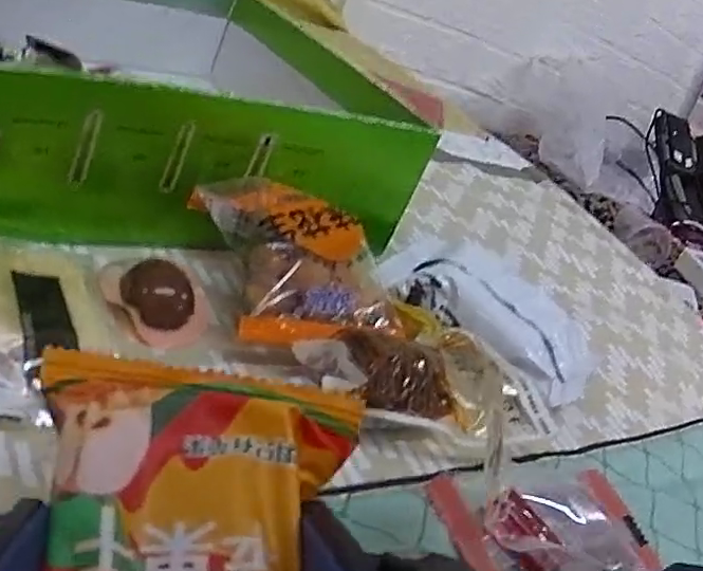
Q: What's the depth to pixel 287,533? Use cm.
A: 13.9
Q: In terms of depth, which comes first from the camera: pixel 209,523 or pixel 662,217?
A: pixel 209,523
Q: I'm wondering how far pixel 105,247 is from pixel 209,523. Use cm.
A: 17.7
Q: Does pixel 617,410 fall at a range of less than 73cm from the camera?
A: yes
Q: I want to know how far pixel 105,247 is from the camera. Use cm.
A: 29.2
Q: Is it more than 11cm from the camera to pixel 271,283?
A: yes
